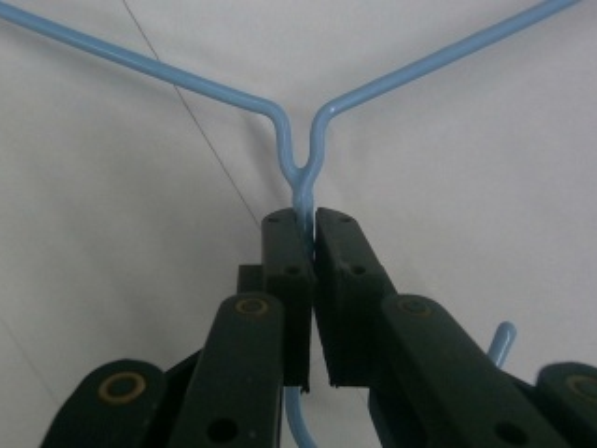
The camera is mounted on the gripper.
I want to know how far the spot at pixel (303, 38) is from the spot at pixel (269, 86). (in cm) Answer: 1.8
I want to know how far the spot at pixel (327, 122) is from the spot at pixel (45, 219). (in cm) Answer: 9.7
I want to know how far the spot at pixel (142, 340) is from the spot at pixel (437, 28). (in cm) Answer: 14.0
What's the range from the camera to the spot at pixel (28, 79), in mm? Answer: 123
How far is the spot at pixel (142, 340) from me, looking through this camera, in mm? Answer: 134
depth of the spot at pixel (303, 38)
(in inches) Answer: 5.0
